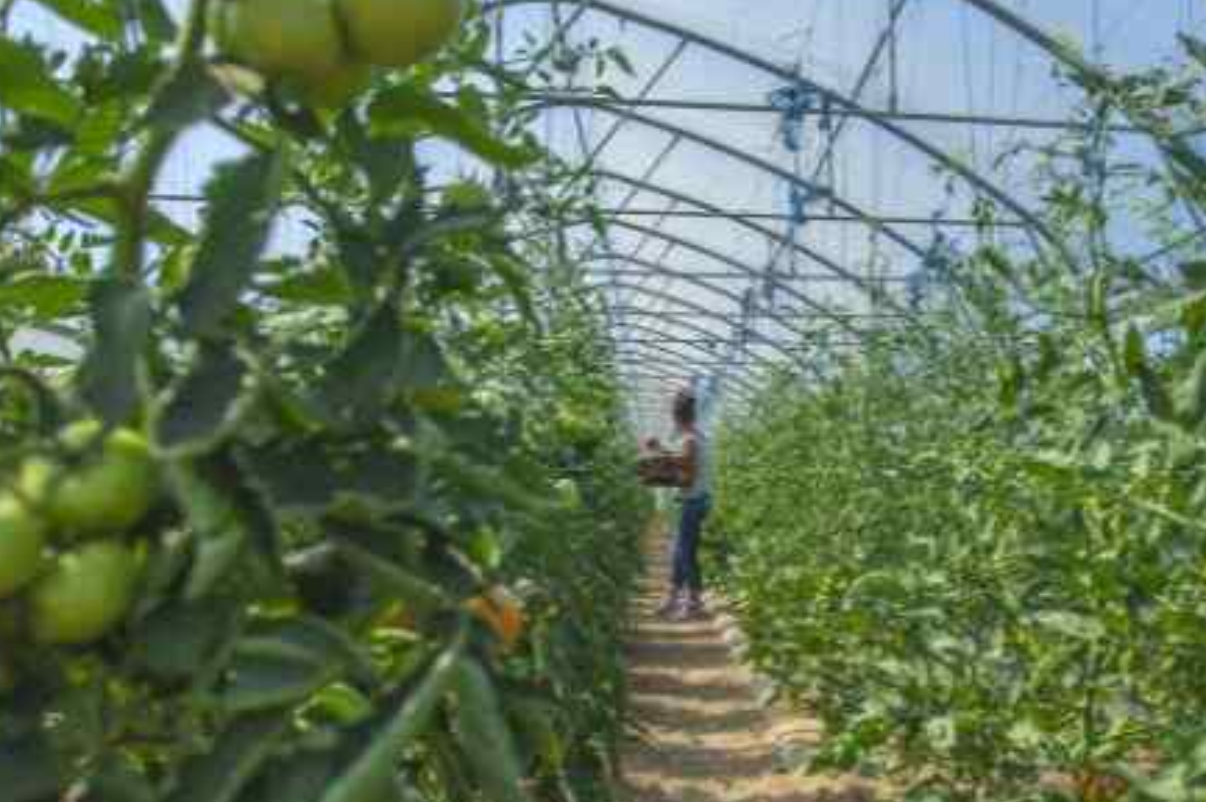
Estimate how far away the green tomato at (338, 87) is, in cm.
77.6
